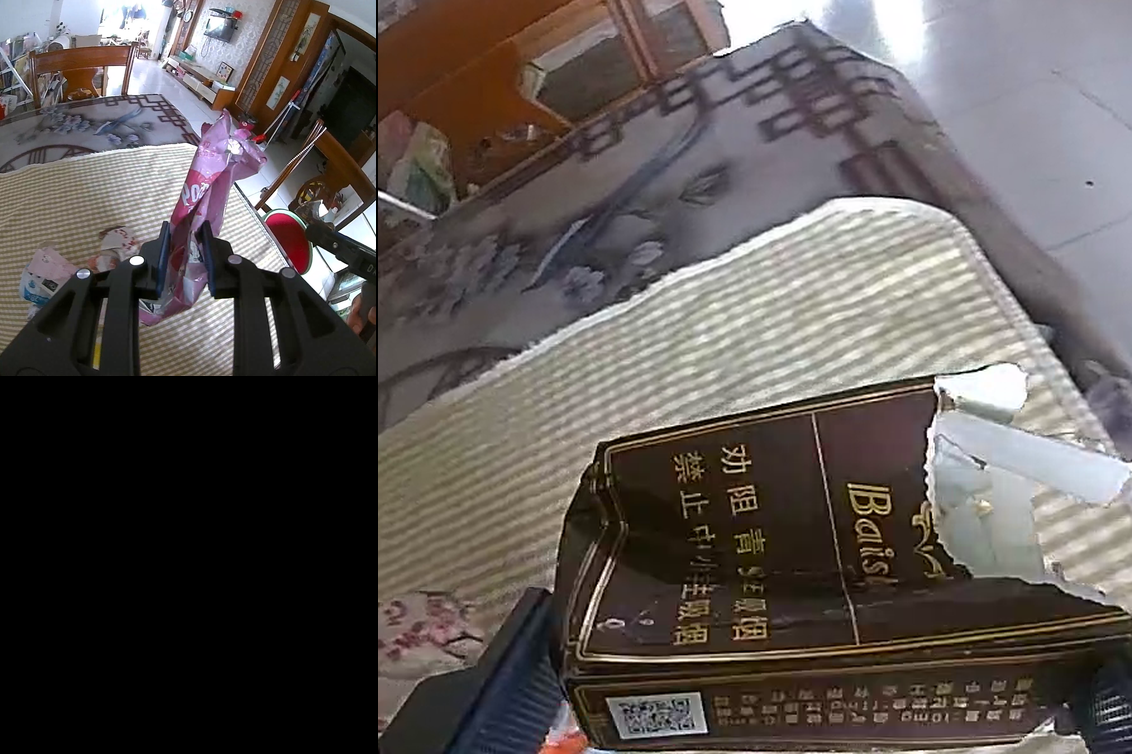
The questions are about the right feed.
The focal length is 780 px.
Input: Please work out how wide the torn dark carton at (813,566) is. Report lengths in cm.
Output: ~4.9 cm
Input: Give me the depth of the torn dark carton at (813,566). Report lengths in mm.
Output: ~105 mm
